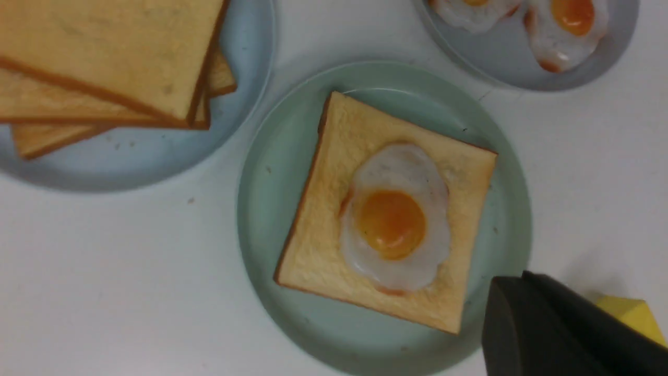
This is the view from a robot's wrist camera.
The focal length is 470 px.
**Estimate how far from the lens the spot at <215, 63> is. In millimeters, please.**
270

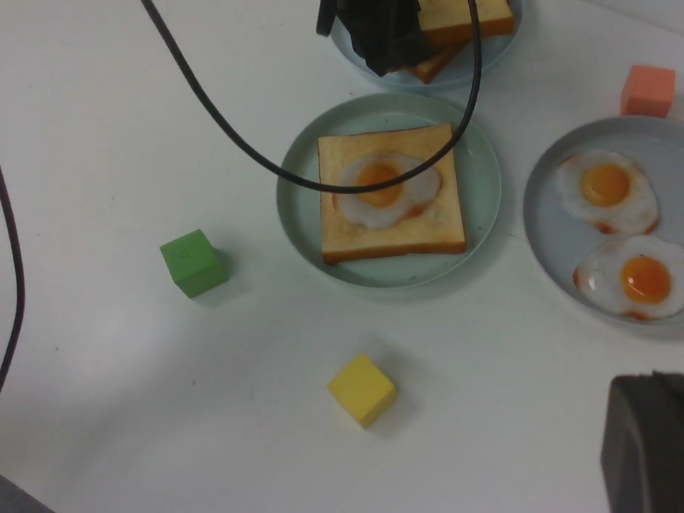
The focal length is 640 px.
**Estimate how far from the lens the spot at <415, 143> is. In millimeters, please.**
537

